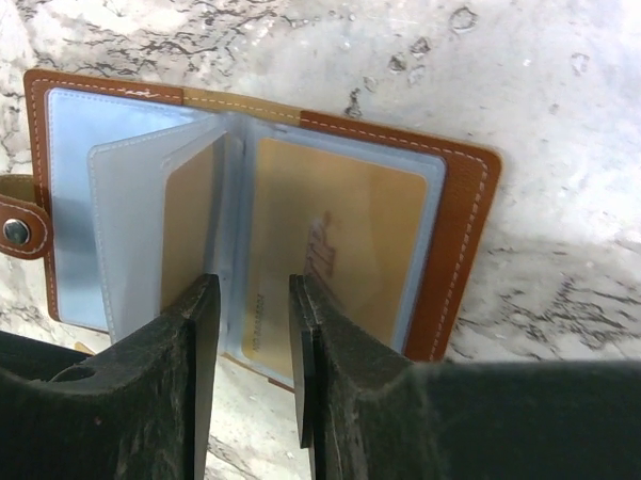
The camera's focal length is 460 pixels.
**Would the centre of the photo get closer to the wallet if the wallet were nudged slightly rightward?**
yes

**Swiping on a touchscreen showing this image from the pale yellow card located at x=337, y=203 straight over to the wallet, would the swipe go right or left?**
left

